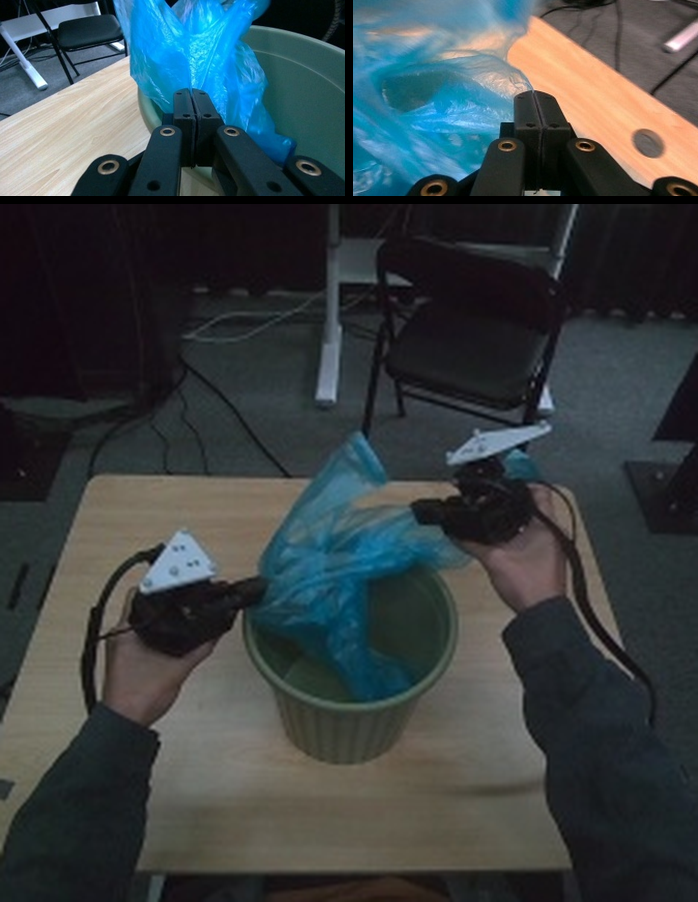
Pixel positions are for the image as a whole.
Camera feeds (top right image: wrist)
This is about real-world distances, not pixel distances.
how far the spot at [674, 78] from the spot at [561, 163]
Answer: 1.445 meters
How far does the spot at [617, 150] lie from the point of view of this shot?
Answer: 0.356 meters
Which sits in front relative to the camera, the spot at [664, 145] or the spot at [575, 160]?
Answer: the spot at [575, 160]
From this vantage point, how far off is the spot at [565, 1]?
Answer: 1.625 meters
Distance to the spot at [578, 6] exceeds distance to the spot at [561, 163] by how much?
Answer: 1.530 meters
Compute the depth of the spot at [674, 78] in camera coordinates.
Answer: 1.277 meters
